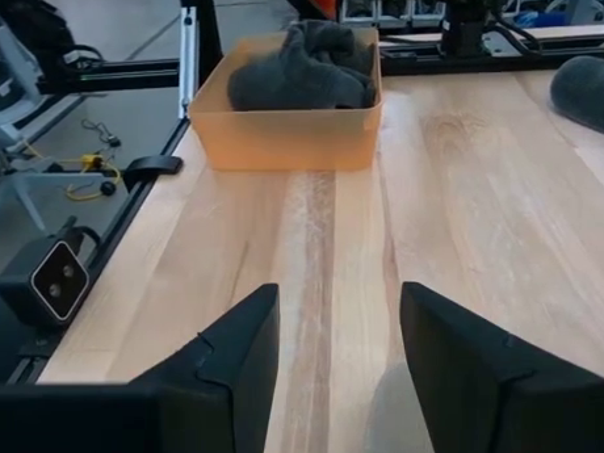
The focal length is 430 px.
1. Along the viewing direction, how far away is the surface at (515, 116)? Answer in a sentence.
The depth of the surface at (515, 116) is 49.1 cm.
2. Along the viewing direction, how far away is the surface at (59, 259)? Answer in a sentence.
The depth of the surface at (59, 259) is 28.9 cm.
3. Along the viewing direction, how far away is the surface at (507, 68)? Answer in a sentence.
The depth of the surface at (507, 68) is 58.6 cm.
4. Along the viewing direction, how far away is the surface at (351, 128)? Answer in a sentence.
The depth of the surface at (351, 128) is 39.6 cm.
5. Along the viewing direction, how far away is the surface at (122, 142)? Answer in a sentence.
The depth of the surface at (122, 142) is 242.0 cm.
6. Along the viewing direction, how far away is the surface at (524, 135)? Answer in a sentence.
The depth of the surface at (524, 135) is 45.3 cm.
